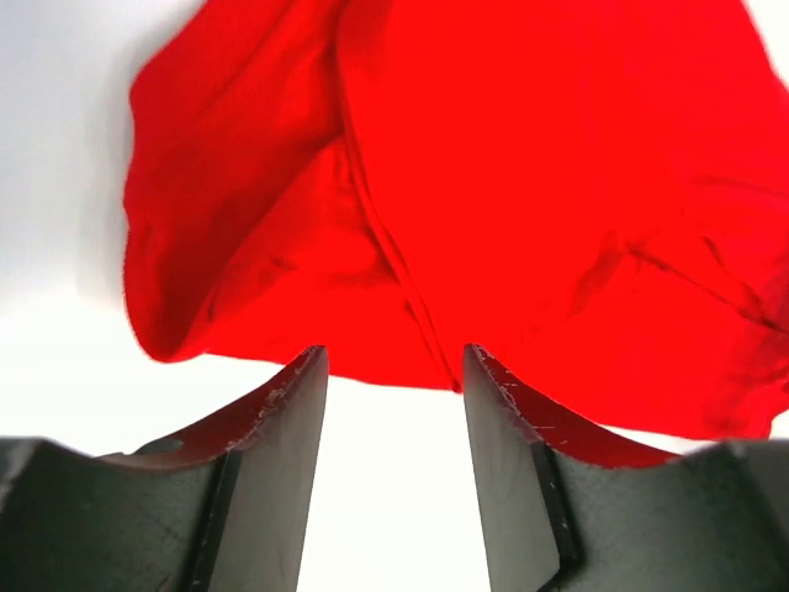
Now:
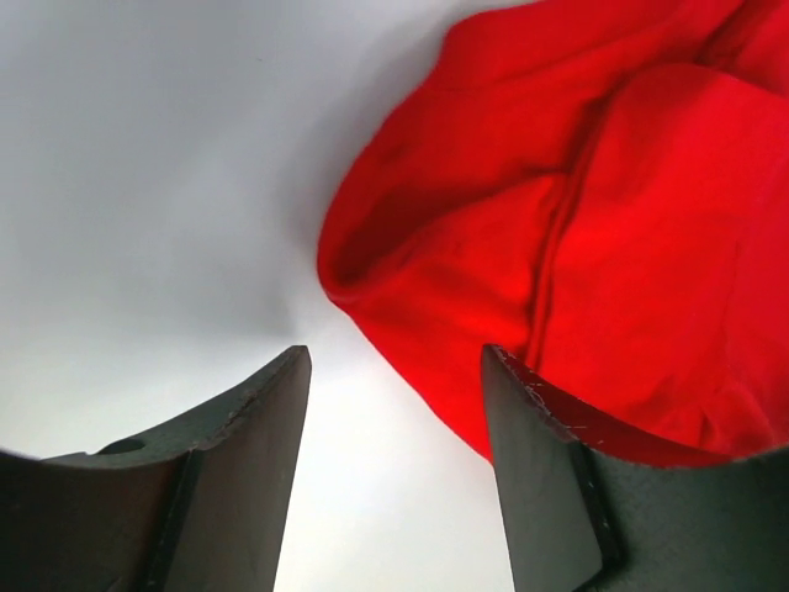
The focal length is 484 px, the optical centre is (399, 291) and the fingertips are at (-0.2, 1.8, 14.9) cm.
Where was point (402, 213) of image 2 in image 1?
[196, 266]
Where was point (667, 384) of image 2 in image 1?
[609, 242]
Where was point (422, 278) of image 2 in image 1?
[248, 307]
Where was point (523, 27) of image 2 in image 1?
[199, 43]
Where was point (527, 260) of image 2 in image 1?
[354, 228]
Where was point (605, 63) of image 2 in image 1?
[309, 16]
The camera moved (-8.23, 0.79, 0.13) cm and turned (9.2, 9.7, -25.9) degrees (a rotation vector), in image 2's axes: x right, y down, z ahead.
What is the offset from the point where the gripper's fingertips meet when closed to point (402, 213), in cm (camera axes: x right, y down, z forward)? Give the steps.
Match in image 1: (196, 266)
Lens distortion: small
With the camera's turn undone = (196, 266) rotated by (-9.2, -9.7, 25.9) degrees = (114, 230)
Disparity in x = 114 - 402 = -288 px
Pixels from centre = 114 - 399 = -285 px
Depth = (focal length * move right - pixels from centre * move ahead) / disparity = (484 * (-8.23) - (-285) * 0.13) / (-288) = (-3983.32 - (-37.05)) / (-288) = -3946.27 / (-288) = 13.7 cm
Right of the camera = (x - centre x) * depth / focal length = (402 - 399) * 13.7 / 484 = 0.1 cm
Down from the camera = (y - centre y) * depth / focal length = (213 - 291) * 13.7 / 484 = -2.2 cm
Offset = (right, down, depth) - fingertips = (0.1, -2.2, 13.7) - (-0.2, 1.8, 14.9) = (0.3, -4.0, -1.2) cm
Is that point where the fingertips would close? no
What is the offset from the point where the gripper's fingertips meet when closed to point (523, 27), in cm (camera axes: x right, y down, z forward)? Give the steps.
Match in image 1: (199, 43)
Lens distortion: small
With the camera's turn undone = (199, 43) rotated by (-9.2, -9.7, 25.9) degrees = (233, 43)
Disparity in x = 233 - 523 = -290 px
Pixels from centre = 233 - 399 = -166 px
Depth = (focal length * move right - pixels from centre * move ahead) / disparity = (484 * (-8.23) - (-166) * 0.13) / (-290) = (-3983.32 - (-21.58)) / (-290) = -3961.74 / (-290) = 13.7 cm
Right of the camera = (x - centre x) * depth / focal length = (523 - 399) * 13.7 / 484 = 3.5 cm
Down from the camera = (y - centre y) * depth / focal length = (27 - 291) * 13.7 / 484 = -7.5 cm
Offset = (right, down, depth) - fingertips = (3.5, -7.5, 13.7) - (-0.2, 1.8, 14.9) = (3.7, -9.3, -1.2) cm
Is that point where the fingertips would close? no
